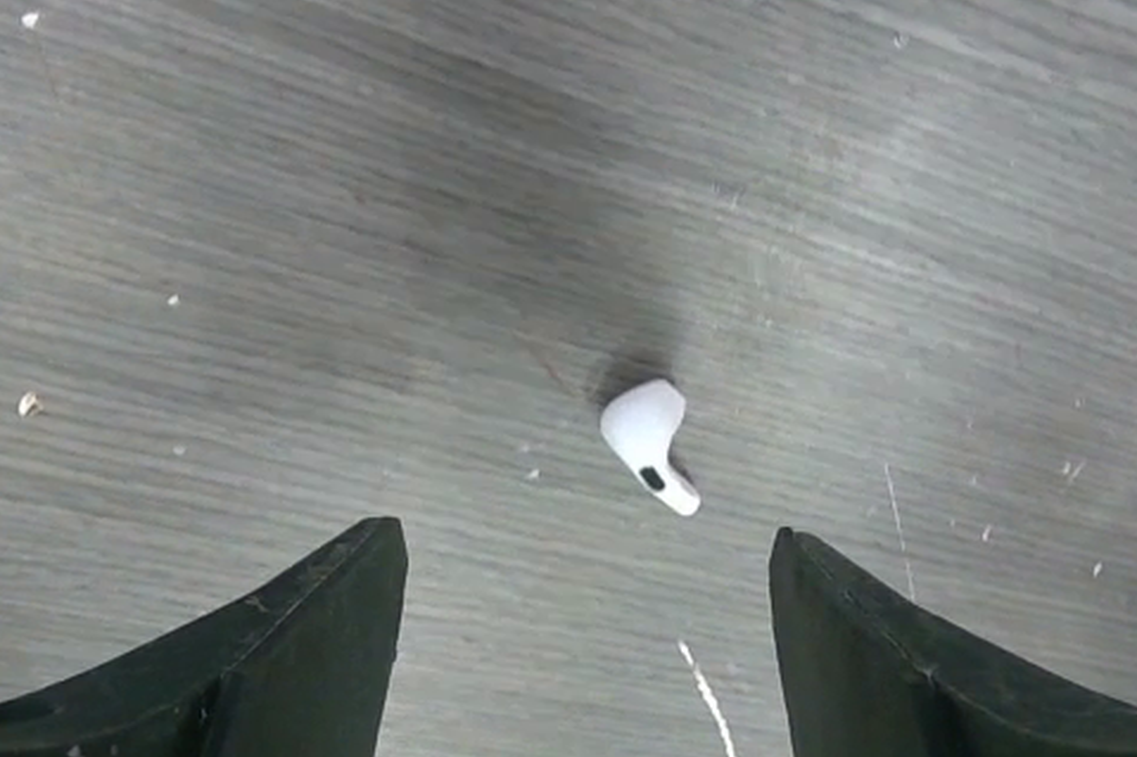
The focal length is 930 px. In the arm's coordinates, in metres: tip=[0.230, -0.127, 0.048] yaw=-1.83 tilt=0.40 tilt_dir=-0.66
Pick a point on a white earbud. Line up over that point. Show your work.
White earbud: at (639, 421)
Going straight down, the gripper lands at: (553, 433)
Offset right in the picture: about 0.014 m
Offset up in the picture: about 0.007 m
Picture right, in the arm's axes = (cos(yaw), sin(yaw)) = (cos(-1.83), sin(-1.83)) = (-0.256, -0.967)
Picture up, in the arm's axes = (-sin(yaw), cos(yaw)) = (0.967, -0.256)
Move = offset right * picture right + offset up * picture up = 0.014 * (-0.256, -0.967) + 0.007 * (0.967, -0.256) = (0.003, -0.015) m
Target = tip + move = (0.230, -0.127) + (0.003, -0.015) = (0.233, -0.142) m
Length of the move = sqrt(0.003^2 + (-0.015)^2) = 0.015 m
Lined up to begin with (within 0.02 m)? 0.015 < 0.02, so yes
